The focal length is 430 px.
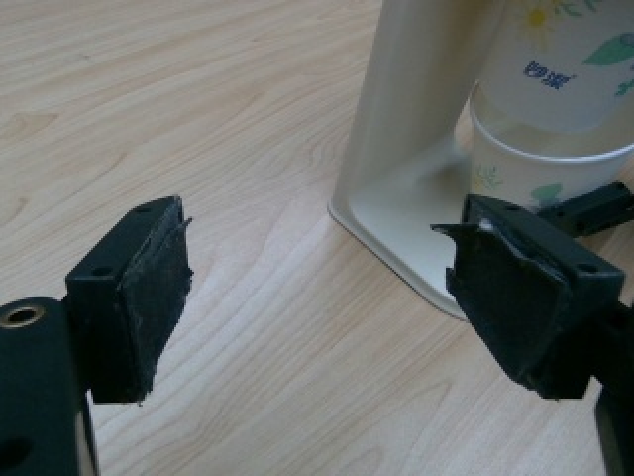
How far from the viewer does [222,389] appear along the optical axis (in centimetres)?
19.4

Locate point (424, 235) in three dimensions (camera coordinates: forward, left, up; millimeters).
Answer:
(250, -61, 2)

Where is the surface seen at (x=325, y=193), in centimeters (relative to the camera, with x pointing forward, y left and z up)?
(27.4, -0.5, 2.8)

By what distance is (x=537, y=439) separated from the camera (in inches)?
7.93

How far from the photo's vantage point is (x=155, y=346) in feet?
0.28

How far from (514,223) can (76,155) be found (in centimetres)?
26.5

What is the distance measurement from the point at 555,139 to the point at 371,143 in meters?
0.08

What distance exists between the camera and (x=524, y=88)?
16.8 cm

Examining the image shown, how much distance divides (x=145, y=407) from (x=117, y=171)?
0.487 feet

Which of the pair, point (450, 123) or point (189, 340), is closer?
point (189, 340)

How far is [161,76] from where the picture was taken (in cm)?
32.4

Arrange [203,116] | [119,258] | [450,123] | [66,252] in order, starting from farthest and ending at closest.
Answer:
[203,116] > [450,123] > [66,252] > [119,258]

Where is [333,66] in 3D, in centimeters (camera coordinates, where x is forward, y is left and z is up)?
(35.9, -1.4, 14.3)

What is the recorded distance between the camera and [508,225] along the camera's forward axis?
95 mm

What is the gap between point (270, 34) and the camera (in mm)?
378

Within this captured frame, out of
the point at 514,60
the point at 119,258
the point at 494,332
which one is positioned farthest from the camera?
the point at 514,60

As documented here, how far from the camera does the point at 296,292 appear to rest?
0.23 meters

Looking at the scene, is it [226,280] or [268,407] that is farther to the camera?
[226,280]

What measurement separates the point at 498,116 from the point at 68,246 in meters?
0.23

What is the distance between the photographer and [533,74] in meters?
0.16

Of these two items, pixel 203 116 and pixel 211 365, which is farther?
pixel 203 116

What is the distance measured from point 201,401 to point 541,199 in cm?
18.7

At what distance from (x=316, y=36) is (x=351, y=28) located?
0.04m
